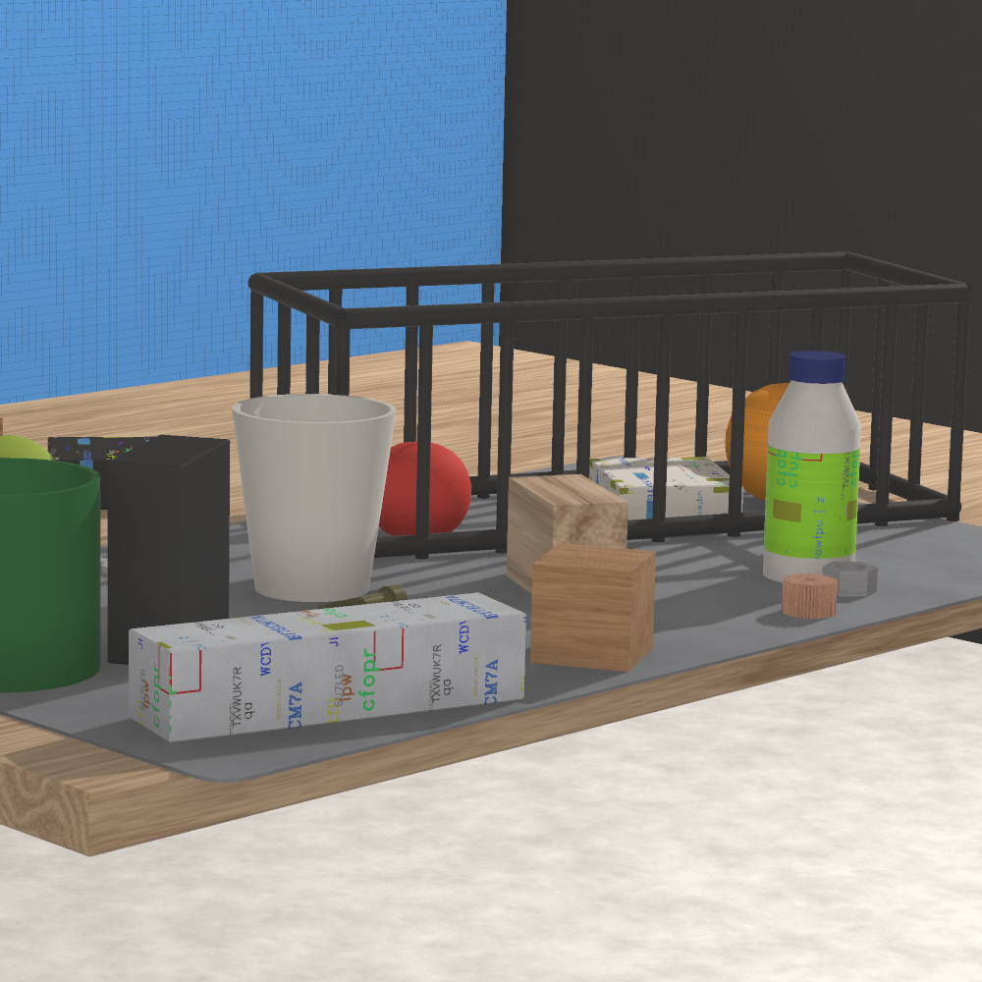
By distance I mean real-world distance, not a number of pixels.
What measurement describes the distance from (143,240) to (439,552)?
3005mm

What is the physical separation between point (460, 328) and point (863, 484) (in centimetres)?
324.6

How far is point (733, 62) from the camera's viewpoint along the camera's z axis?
503.8cm

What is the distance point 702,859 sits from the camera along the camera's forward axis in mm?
3866

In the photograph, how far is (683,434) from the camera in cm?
228.5

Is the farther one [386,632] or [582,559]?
[582,559]

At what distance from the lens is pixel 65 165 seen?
4.712 m

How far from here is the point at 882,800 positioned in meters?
4.108

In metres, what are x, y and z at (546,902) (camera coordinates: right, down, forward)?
(0.060, 0.444, 3.704)

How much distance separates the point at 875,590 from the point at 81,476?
44.8cm

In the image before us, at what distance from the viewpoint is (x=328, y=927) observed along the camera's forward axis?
11.840ft

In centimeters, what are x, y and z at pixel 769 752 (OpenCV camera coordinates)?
(34.8, 32.7, 430.3)

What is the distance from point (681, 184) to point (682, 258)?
307.6cm

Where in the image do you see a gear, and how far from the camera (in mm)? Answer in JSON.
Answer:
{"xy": [809, 596], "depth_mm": 1774}

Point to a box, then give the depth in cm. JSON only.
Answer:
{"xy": [324, 666], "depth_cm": 155.0}

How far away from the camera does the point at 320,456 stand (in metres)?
1.762

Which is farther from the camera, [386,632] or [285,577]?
[285,577]

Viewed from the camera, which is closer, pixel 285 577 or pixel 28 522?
pixel 28 522

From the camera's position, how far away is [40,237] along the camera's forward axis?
469.9cm
